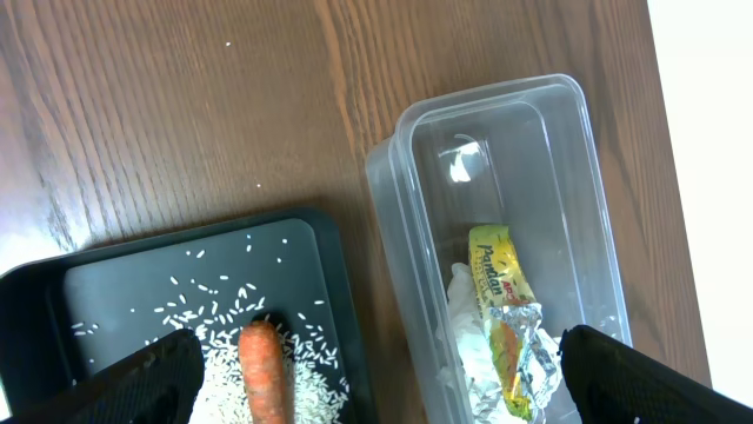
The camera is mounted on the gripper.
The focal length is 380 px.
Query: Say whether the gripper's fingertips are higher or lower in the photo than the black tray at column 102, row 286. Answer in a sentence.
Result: In the photo, the gripper's fingertips appear lower than the black tray at column 102, row 286.
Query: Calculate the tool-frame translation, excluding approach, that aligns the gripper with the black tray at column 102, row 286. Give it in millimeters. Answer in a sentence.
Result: To center the black tray at column 102, row 286 on the tool axis, the gripper moves 177mm left and 77mm down.
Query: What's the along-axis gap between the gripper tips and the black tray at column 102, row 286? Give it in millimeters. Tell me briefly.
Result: 126mm more.
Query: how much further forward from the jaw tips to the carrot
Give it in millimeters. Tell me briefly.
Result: Estimated 113mm.
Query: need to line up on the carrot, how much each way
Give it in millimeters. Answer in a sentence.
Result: Move 77mm left and 120mm down to align with the carrot.
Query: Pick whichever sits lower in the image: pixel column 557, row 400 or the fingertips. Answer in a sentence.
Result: Pixel column 557, row 400 is lower in the image.
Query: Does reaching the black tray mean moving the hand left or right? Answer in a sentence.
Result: For the black tray, it's left.
